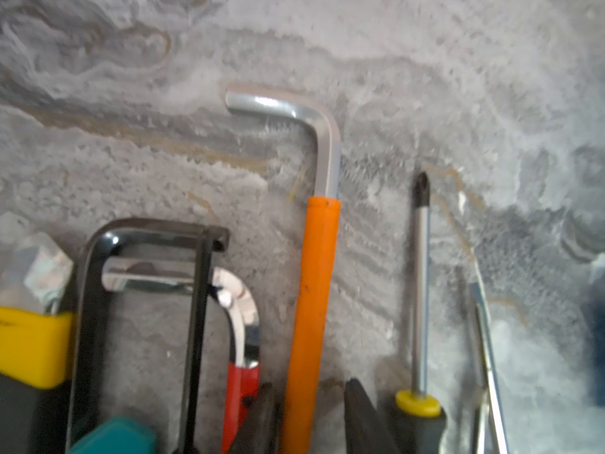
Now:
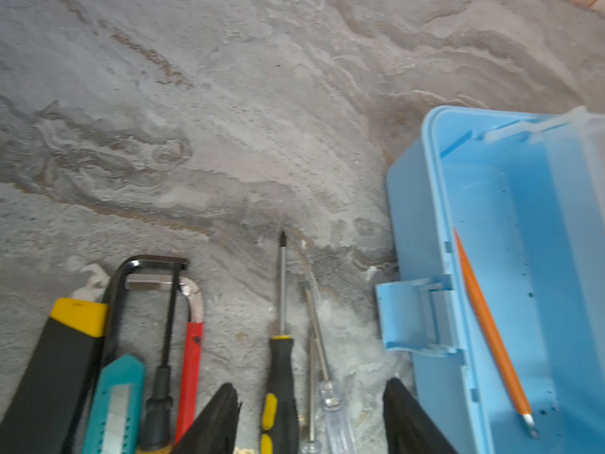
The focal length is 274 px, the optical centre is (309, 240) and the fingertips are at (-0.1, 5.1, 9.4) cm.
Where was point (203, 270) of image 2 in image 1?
[258, 251]
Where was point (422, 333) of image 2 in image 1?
out of view
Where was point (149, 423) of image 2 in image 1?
out of view
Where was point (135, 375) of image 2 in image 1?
out of view
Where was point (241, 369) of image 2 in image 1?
[330, 448]
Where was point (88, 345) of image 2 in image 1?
[30, 406]
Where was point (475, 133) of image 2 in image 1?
out of view
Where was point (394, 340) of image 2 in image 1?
out of view
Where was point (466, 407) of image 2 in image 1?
out of view
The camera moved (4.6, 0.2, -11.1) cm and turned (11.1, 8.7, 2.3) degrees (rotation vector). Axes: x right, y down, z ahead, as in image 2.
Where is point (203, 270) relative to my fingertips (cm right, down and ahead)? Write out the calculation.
Match in image 1: (258, 251)
Lens distortion: small
Corrected for the turn = (258, 251) rotated by (-11.1, -8.7, -2.3) degrees = (213, 310)
Shift in y = 310 - 270 = 40 px
Pixels from centre = 310 - 240 = 70 px
Depth = (focal length * move down - pixels from centre * move ahead) / shift = (274 * 0.2 - 70 * (-11.1)) / 40 = (54.8 - (-777)) / 40 = 831.8 / 40 = 20.8 cm
Right of the camera ≈ -8.1 cm
Down from the camera ≈ 2.1 cm
From the fingertips = (right, down, depth) - fingertips = (-8.1, 2.1, 20.8) - (-0.1, 5.1, 9.4) = (-8.0, -3.0, 11.4) cm
If I closed now, would that point be between the fingertips? no
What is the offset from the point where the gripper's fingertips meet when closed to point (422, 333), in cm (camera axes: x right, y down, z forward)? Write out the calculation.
Match in image 1: out of view, so can't triangulate
Depth ≈ 19.0 cm
Right of the camera ≈ 7.8 cm
Down from the camera ≈ 6.0 cm
From the fingertips = (right, down, depth) - fingertips = (7.8, 6.0, 19.0) - (-0.1, 5.1, 9.4) = (7.9, 0.9, 9.6) cm
If I closed now, would that point be between the fingertips? no
